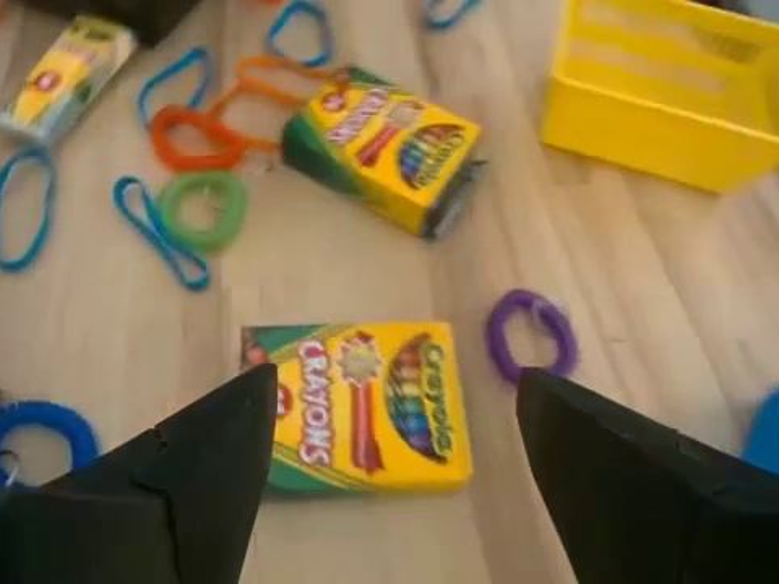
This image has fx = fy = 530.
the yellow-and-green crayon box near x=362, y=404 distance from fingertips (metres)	0.122
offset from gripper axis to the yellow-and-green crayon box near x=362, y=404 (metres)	0.009 to the left; 0.068 down
